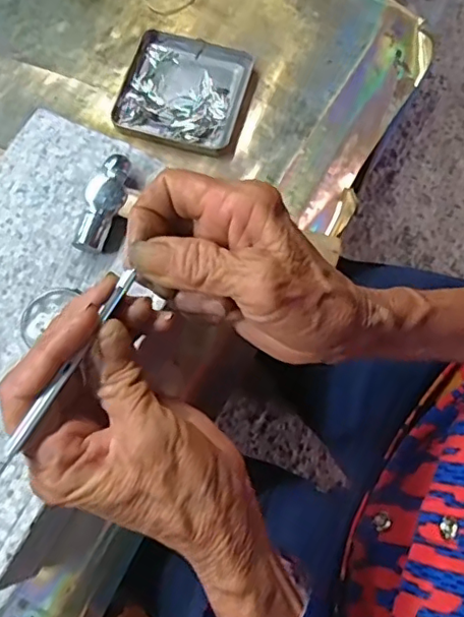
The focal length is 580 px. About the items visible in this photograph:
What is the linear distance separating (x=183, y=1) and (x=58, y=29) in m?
0.111

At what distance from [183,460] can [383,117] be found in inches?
14.51

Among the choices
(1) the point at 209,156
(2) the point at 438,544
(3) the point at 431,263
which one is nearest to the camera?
(2) the point at 438,544

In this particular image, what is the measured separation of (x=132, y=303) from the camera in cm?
24.6

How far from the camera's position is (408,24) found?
19.31 inches

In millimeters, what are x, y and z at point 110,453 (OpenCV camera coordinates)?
(-47, 55, 231)

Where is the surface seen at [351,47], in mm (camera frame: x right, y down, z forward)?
(103, -225, 480)

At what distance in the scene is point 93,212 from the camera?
0.335 meters

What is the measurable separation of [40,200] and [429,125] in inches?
36.06

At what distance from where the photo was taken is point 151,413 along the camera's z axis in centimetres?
22.9

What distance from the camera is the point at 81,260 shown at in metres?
0.346

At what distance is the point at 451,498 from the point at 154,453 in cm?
17.4

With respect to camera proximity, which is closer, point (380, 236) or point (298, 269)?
point (298, 269)

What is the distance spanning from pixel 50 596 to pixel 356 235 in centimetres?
76.9

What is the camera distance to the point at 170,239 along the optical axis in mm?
242

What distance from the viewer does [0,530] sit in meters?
0.308

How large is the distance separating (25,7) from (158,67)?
0.138m

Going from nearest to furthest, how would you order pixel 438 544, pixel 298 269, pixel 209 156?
1. pixel 298 269
2. pixel 438 544
3. pixel 209 156

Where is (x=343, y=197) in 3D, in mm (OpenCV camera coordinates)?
(92, -92, 470)

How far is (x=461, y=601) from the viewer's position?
0.272 m

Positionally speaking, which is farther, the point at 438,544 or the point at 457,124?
the point at 457,124

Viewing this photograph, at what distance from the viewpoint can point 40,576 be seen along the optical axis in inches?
14.88

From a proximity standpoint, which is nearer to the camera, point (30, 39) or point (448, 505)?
point (448, 505)
